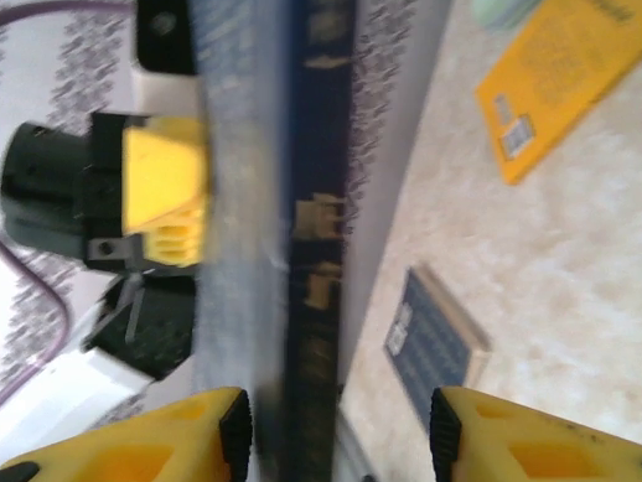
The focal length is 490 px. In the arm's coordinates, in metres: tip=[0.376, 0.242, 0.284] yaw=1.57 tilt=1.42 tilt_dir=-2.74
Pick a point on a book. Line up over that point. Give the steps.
Book: at (617, 1)
Going straight down, the gripper lands: right of the image
Gap right in the image: about 0.001 m
Gap up in the image: about 0.358 m
Image right, in the arm's axes = (cos(yaw), sin(yaw)) = (cos(1.57), sin(1.57)) = (0.001, 1.000)
Image up, in the arm's axes = (-sin(yaw), cos(yaw)) = (-1.000, 0.001)
Move = gap right * image right + gap up * image up = 0.001 * (0.001, 1.000) + 0.358 * (-1.000, 0.001) = (-0.358, 0.001) m
New position = tip + move = (0.376, 0.242) + (-0.358, 0.001) = (0.018, 0.243) m
Distance to move = sqrt((-0.358)^2 + 0.001^2) = 0.358 m
Already lined up (within 0.02 m)? 0.358 >= 0.02, so no
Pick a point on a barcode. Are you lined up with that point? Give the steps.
Barcode: at (518, 135)
Going straight down, the gripper lands: right of the image
Gap right in the image: about -0.137 m
Gap up in the image: about 0.346 m
Image right, in the arm's axes = (cos(yaw), sin(yaw)) = (cos(1.57), sin(1.57)) = (0.001, 1.000)
Image up, in the arm's axes = (-sin(yaw), cos(yaw)) = (-1.000, 0.001)
Move = gap right * image right + gap up * image up = -0.137 * (0.001, 1.000) + 0.346 * (-1.000, 0.001) = (-0.346, -0.137) m
New position = tip + move = (0.376, 0.242) + (-0.346, -0.137) = (0.030, 0.105) m
Distance to move = sqrt((-0.346)^2 + (-0.137)^2) = 0.372 m
Lined up (within 0.02 m)? 0.372 >= 0.02, so no
